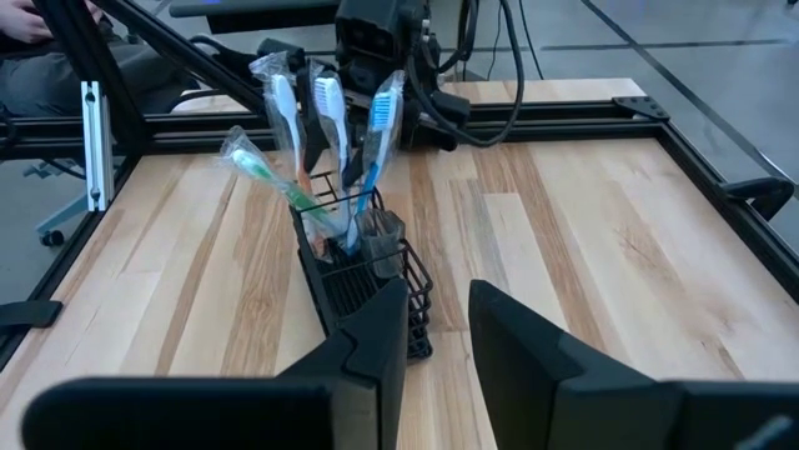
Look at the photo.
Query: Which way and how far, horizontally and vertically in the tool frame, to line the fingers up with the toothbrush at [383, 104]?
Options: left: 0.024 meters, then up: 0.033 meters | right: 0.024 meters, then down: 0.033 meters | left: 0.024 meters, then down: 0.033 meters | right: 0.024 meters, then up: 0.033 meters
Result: left: 0.024 meters, then up: 0.033 meters
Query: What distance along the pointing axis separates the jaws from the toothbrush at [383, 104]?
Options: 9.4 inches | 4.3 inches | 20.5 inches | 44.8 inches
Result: 9.4 inches
